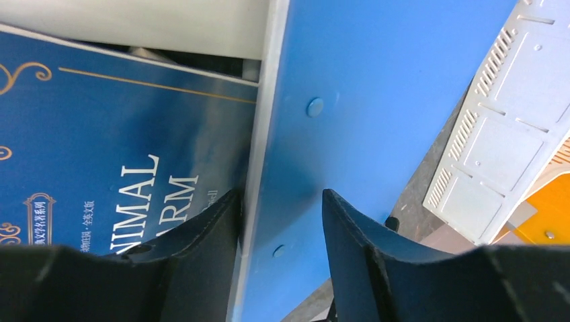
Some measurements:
the surface at (x=532, y=30) → the surface at (x=399, y=41) length = 8 inches
camera-to-surface at (x=62, y=103) distance = 4 inches
the surface at (x=226, y=265) / the surface at (x=62, y=103) distance = 3 inches
depth order the surface at (x=363, y=81) vs the surface at (x=99, y=97) - farther = the surface at (x=363, y=81)
the surface at (x=435, y=225) distance to camera = 19 inches
